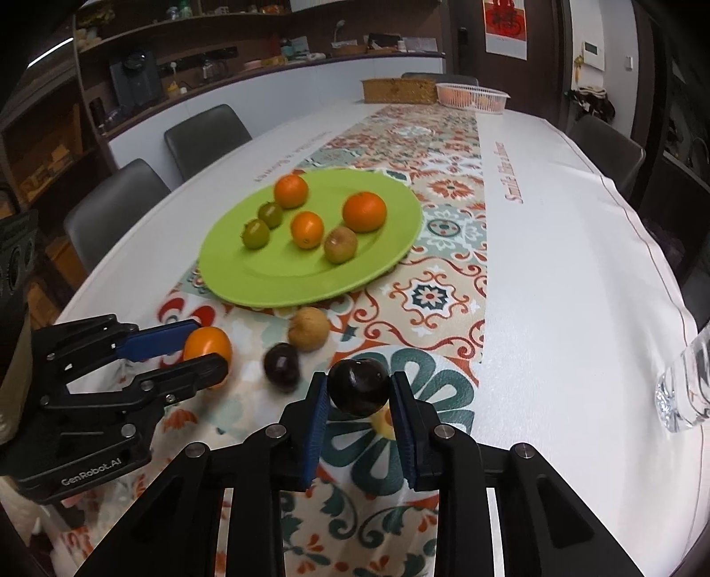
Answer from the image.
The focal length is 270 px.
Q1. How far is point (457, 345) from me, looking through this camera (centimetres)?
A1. 16.7 centimetres or so.

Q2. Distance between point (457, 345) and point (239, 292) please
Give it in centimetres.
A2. Estimated: 16.0 centimetres.

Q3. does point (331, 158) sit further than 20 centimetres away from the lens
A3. Yes

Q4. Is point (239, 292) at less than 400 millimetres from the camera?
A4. Yes

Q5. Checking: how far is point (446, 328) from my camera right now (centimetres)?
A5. It's about 17.6 centimetres away.

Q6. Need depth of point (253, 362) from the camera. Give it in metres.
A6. 0.175 metres from the camera.

